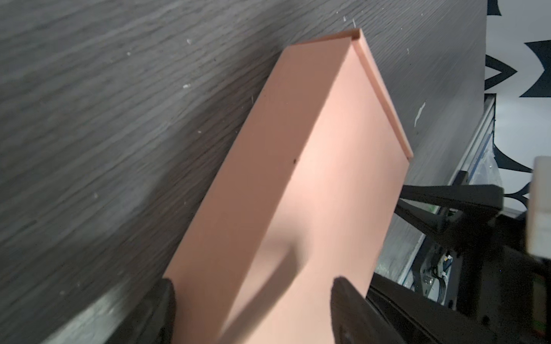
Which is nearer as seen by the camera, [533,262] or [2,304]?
[2,304]

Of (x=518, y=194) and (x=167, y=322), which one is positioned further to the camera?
(x=518, y=194)

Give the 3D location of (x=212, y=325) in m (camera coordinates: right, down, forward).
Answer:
(-0.021, 0.046, 0.085)

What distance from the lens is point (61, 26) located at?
2.80 inches

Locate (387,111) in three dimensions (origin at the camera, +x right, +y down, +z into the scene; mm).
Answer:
(59, -31, 140)

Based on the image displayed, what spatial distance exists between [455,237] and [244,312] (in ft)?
0.655

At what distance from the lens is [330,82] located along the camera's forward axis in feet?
0.340

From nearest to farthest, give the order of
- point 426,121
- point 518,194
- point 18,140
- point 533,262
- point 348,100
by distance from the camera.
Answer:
1. point 18,140
2. point 348,100
3. point 533,262
4. point 426,121
5. point 518,194

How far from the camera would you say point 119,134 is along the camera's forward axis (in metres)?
0.089

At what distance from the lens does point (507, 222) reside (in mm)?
197

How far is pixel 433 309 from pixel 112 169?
0.179 meters

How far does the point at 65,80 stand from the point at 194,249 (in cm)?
7.4

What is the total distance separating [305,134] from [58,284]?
10.1cm

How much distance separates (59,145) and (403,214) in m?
0.238

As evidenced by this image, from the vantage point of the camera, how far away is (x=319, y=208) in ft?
0.364

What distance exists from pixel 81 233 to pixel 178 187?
38mm

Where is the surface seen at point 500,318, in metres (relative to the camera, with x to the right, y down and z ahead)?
(0.116, 0.071, 0.153)

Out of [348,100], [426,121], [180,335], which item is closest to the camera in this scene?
[180,335]

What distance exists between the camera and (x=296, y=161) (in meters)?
0.096

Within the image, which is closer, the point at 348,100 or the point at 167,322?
the point at 167,322

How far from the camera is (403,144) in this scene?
0.163 metres

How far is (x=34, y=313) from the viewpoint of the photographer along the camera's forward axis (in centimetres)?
8.3

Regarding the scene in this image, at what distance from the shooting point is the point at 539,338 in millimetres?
147
